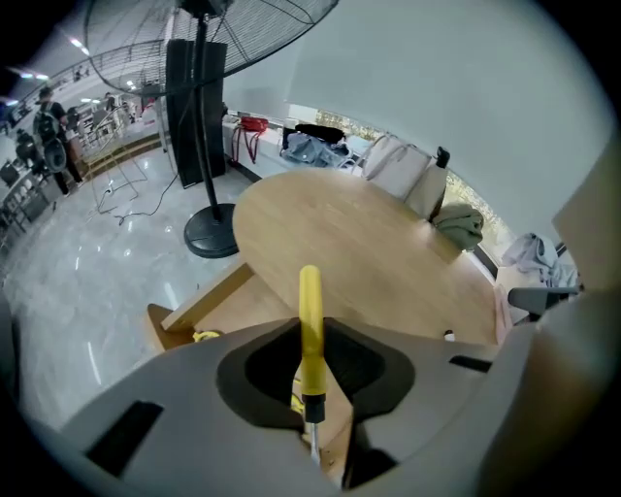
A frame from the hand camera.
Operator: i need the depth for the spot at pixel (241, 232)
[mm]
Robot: Maybe 214 millimetres.
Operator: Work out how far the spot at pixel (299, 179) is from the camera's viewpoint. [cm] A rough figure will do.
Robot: About 36 centimetres from the camera.
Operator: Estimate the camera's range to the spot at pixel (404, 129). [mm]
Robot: Estimated at 482 millimetres.
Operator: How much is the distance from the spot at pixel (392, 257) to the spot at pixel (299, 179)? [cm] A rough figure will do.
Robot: My estimate is 29 centimetres.
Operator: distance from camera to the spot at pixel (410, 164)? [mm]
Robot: About 387 millimetres from the camera.
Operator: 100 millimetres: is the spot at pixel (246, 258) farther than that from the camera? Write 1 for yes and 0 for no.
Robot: 1
